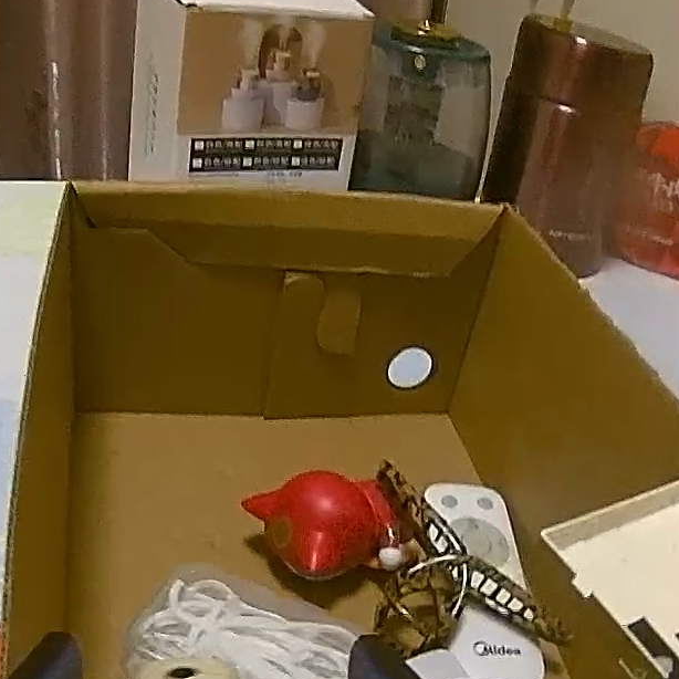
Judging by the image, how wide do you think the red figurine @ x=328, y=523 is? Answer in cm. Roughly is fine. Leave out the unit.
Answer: 6
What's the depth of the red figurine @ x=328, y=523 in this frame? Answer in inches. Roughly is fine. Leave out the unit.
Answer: 13
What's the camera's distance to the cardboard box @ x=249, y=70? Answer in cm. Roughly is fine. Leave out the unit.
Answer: 49
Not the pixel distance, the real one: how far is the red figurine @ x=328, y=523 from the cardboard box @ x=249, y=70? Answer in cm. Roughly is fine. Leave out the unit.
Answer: 32
